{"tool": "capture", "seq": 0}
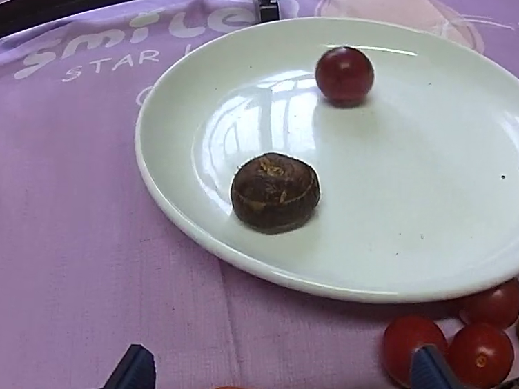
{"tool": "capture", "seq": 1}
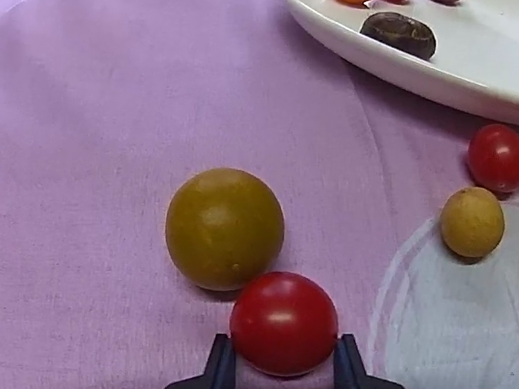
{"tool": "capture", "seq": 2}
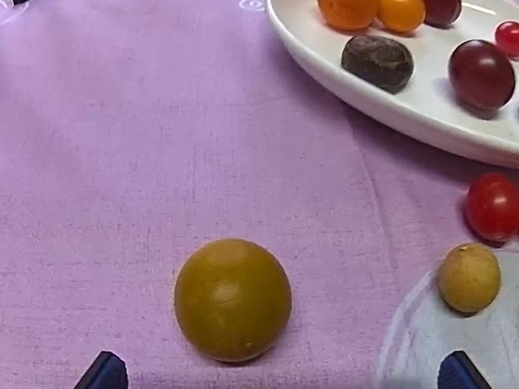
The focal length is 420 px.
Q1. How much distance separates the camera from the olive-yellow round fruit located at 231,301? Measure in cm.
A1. 12.2

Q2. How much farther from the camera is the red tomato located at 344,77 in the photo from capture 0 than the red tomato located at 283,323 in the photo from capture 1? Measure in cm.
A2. 14.5

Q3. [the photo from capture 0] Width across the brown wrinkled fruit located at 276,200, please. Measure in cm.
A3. 4.2

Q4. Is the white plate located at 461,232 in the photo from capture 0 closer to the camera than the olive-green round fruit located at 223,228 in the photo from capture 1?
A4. No

